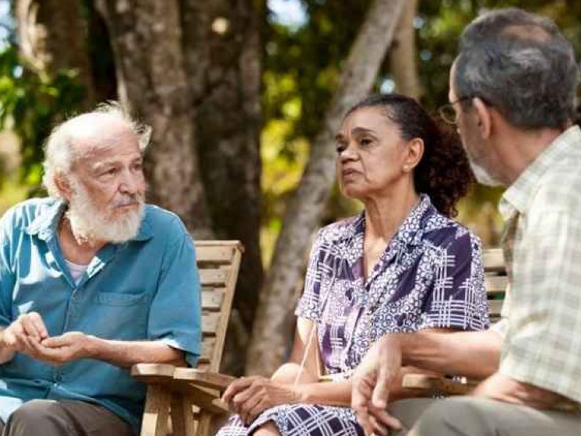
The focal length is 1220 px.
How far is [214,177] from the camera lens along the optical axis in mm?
7184

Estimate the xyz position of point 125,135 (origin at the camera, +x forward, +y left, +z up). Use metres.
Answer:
(4.08, 0.55, 0.27)

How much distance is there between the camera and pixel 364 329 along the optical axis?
12.4 ft

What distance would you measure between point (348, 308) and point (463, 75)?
49.8 inches

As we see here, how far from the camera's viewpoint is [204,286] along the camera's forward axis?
456 cm

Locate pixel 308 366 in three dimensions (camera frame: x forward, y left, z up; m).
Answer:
(3.95, -0.06, -0.48)

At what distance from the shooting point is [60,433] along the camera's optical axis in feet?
12.1

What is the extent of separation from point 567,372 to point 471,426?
245 mm

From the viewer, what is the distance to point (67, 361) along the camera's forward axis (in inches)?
147

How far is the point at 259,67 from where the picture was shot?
7.48 m

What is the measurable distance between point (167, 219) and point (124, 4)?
2.63 metres

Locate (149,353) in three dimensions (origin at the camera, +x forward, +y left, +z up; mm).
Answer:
(3849, 444, -427)

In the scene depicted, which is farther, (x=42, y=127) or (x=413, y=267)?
(x=42, y=127)

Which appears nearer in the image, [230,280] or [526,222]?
[526,222]

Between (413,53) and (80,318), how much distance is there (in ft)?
14.1

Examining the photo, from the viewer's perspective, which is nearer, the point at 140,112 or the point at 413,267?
the point at 413,267

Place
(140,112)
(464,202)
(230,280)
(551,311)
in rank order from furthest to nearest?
(464,202) > (140,112) > (230,280) > (551,311)

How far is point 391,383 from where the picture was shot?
2.96m

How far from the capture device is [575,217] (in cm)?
258

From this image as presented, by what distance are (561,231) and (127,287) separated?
72.6 inches

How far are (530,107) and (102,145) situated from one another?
5.85 feet

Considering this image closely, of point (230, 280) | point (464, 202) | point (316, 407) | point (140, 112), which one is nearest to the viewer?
point (316, 407)

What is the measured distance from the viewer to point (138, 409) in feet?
13.2
